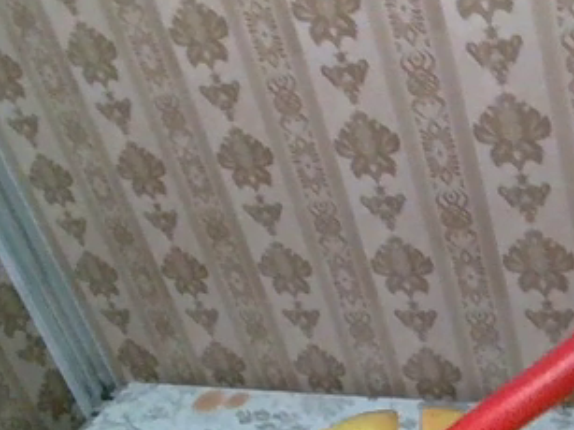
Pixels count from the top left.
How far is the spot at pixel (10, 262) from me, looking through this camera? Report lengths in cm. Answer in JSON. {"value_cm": 97.1}
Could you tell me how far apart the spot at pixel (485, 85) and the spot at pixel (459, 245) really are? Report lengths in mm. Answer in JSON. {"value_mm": 168}
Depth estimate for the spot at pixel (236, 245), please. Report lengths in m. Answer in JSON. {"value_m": 0.833}
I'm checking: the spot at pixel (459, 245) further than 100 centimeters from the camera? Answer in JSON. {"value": false}
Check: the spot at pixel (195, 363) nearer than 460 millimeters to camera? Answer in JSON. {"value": false}
